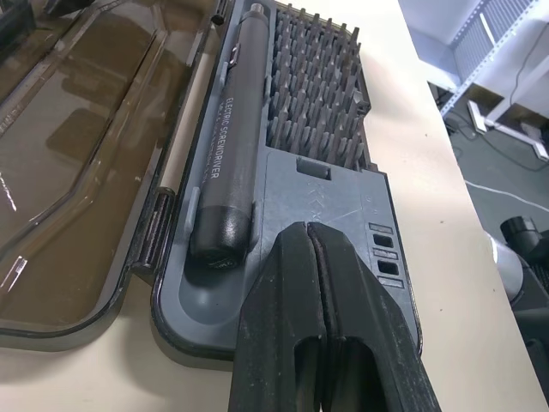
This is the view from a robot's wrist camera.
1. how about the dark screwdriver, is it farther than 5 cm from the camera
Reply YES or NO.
YES
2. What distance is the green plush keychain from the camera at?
No green plush keychain in view
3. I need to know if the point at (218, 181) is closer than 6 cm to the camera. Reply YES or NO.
NO
